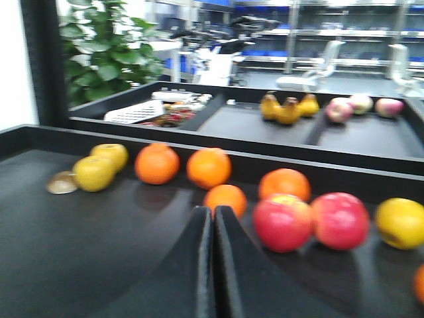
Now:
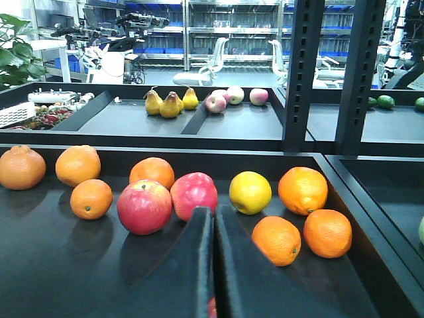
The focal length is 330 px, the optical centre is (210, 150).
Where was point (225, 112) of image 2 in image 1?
[347, 122]
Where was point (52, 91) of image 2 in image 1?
[173, 90]
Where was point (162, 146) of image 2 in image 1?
[288, 156]
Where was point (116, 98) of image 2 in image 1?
[230, 100]
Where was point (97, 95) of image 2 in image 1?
[214, 96]
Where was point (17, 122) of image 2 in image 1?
[148, 118]
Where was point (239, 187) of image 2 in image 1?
[393, 216]
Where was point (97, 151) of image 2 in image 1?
[228, 155]
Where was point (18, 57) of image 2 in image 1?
[142, 57]
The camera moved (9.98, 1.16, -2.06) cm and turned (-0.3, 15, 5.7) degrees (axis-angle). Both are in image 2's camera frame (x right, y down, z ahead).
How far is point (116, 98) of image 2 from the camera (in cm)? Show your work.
In image 1: (230, 100)
Lens distortion: small
With the camera's turn undone = (230, 100) rotated by (0.3, -15, -5.7) degrees = (137, 100)
Parallax in x = 137 − 116 = 21 px
Pixels from centre = 137 − 210 = -73 px
Depth = (focal length × move right − pixels from centre × move ahead) ÷ parallax = (330 × 9.98 − (-73) × (-2.06)) ÷ 21 = (3293.4 − 150.38) ÷ 21 = 3143.02 ÷ 21 = 149.7 cm
